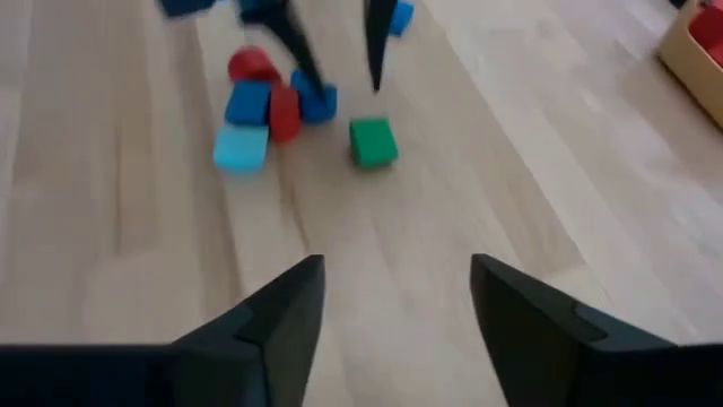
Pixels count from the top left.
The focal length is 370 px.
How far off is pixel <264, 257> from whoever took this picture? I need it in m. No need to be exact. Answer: 0.24
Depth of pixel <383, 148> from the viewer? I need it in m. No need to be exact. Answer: 0.27
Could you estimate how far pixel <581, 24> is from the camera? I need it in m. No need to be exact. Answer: 0.40
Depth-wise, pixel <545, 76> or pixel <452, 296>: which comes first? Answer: pixel <452, 296>
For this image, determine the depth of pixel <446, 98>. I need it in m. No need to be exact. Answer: 0.33
